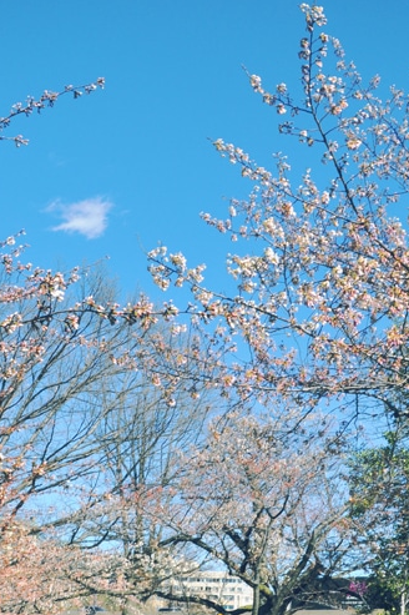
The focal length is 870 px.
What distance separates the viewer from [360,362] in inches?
324

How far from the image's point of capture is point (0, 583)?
21762 mm

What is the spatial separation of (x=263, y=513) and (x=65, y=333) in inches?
579

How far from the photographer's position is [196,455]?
24515mm

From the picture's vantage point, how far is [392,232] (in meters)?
8.75

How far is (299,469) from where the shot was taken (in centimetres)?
2105

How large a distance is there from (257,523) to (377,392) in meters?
12.5

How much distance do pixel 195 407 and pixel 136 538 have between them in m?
5.20

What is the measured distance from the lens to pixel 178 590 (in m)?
25.7

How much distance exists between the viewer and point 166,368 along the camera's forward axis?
8908 millimetres

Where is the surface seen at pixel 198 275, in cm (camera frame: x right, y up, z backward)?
(-5, 28, -804)

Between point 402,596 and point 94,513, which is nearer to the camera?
point 402,596

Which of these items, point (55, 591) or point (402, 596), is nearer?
point (402, 596)

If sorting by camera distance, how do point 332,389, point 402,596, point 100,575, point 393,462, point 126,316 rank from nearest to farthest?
point 126,316
point 332,389
point 393,462
point 402,596
point 100,575

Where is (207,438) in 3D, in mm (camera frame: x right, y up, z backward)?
(92, -3852, -25175)

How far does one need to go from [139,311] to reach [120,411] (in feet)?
67.7

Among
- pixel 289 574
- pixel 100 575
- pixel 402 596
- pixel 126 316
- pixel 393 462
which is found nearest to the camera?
pixel 126 316

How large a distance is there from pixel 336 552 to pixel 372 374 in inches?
555

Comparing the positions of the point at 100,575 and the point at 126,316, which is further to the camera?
the point at 100,575

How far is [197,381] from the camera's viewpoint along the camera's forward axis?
8.59 m

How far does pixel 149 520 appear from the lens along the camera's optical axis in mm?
25187

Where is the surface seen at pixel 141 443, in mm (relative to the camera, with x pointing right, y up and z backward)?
(-2148, -4637, -29150)

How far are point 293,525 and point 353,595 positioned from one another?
2.57 m
